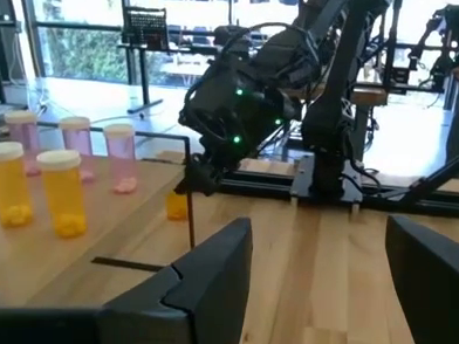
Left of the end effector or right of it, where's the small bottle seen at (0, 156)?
Left, as far as I can tell.
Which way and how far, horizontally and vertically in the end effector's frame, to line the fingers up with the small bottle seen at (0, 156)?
Move the gripper 21.0cm left and 2.8cm down.
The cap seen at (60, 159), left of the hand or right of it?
Left, as far as I can tell.
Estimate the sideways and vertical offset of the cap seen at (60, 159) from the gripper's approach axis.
The gripper should go 16.3cm left and 2.7cm down.
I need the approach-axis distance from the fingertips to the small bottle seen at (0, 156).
About 15.4cm.
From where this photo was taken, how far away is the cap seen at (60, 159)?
It's roughly 25.7cm from the lens.
